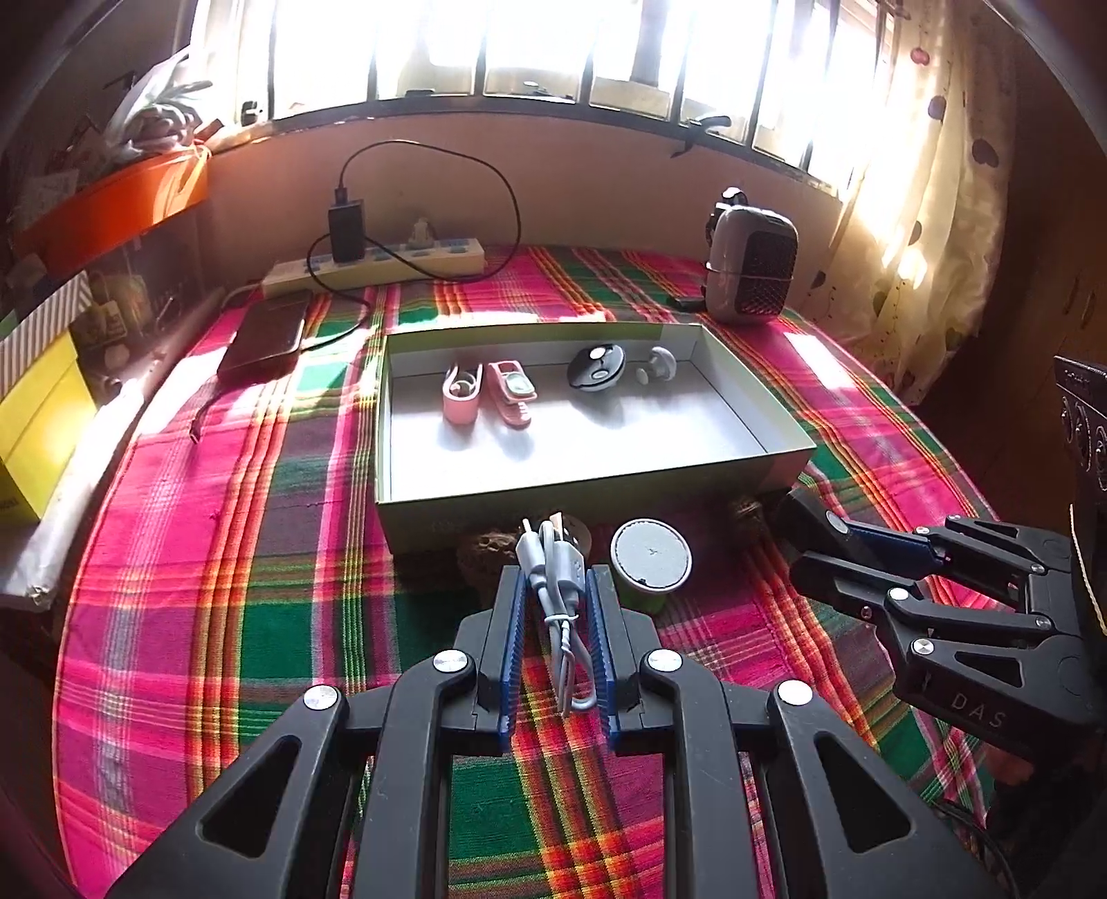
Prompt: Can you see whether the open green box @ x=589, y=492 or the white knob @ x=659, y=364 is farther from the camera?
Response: white knob

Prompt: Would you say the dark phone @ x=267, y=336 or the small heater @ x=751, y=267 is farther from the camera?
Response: small heater

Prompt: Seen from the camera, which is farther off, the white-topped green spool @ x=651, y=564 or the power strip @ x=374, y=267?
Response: power strip

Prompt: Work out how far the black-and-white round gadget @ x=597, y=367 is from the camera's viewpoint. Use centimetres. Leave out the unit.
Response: 27.7

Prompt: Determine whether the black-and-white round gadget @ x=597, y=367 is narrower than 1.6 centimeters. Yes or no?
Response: No

